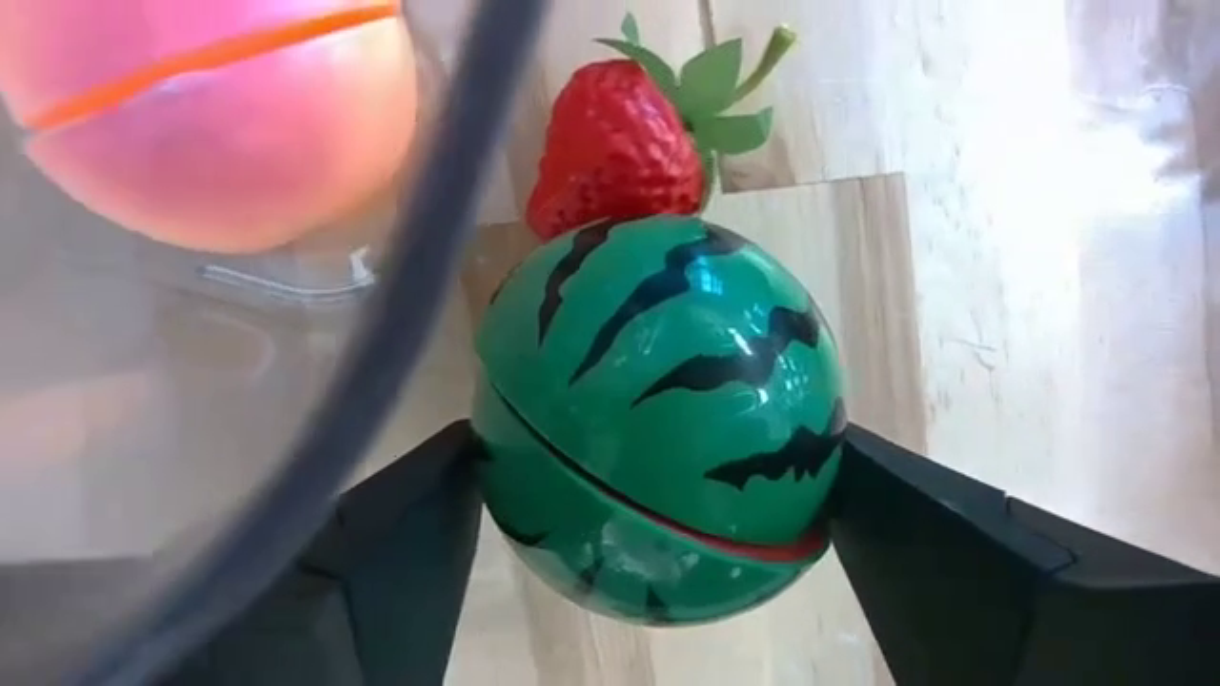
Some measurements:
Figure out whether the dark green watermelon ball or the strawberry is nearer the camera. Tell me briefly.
The nearer one is the dark green watermelon ball.

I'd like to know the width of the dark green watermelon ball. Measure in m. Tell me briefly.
0.054 m wide.

